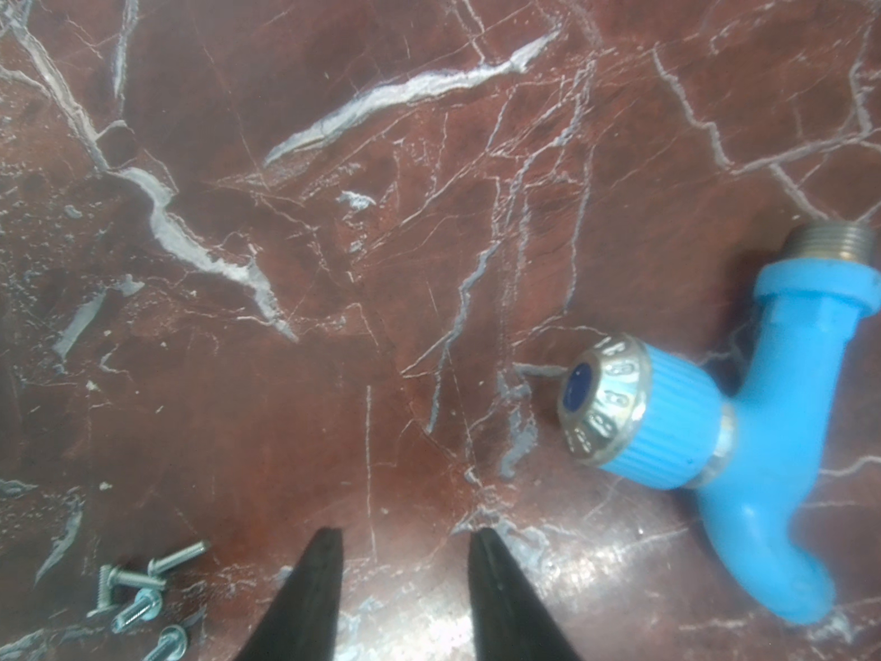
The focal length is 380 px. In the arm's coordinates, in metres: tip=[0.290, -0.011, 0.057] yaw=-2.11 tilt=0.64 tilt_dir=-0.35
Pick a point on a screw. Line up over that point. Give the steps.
Screw: pixel (167, 652)
Spot straight below the gripper: (422, 498)
Error right in the image ≈ -0.099 m
Error up in the image ≈ -0.058 m
Image right, in the arm's axes = (cos(yaw), sin(yaw)) = (cos(-2.11), sin(-2.11)) = (-0.513, -0.858)
Image up, in the arm's axes = (-sin(yaw), cos(yaw)) = (0.858, -0.513)
Move = error right × image right + error up × image up = -0.099 × (-0.513, -0.858) + (-0.058) × (0.858, -0.513) = (0.001, 0.115) m
New position = tip + move = (0.290, -0.011) + (0.001, 0.115) = (0.291, 0.104) m
Length of the move = √(0.001² + 0.115²) = 0.115 m
Lined up to begin with (within 0.02 m)? 0.115 ≥ 0.02, so no
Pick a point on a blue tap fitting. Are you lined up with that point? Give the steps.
Blue tap fitting: pixel (649, 421)
Spot straight below the gripper: (422, 498)
Error right in the image ≈ 0.063 m
Error up in the image ≈ 0.029 m
Image right, in the arm's axes = (cos(yaw), sin(yaw)) = (cos(-2.11), sin(-2.11)) = (-0.513, -0.858)
Image up, in the arm's axes = (-sin(yaw), cos(yaw)) = (0.858, -0.513)
Move = error right × image right + error up × image up = 0.063 × (-0.513, -0.858) + 0.029 × (0.858, -0.513) = (-0.007, -0.069) m
New position = tip + move = (0.290, -0.011) + (-0.007, -0.069) = (0.283, -0.080) m
Length of the move = √((-0.007)² + (-0.069)²) = 0.069 m
Lined up (within 0.02 m)? 0.069 ≥ 0.02, so no
